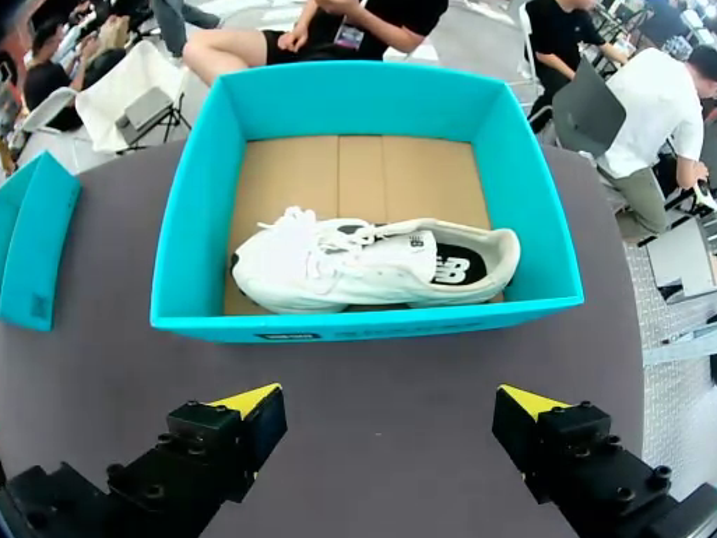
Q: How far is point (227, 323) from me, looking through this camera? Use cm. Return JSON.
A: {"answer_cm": 19.1}
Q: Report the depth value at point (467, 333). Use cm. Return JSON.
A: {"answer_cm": 33.4}
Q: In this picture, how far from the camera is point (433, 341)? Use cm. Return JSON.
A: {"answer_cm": 33.0}
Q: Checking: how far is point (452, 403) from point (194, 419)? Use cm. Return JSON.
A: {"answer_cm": 31.0}
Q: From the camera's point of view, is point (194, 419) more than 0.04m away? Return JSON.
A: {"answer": true}
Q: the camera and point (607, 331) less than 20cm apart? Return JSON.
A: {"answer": false}
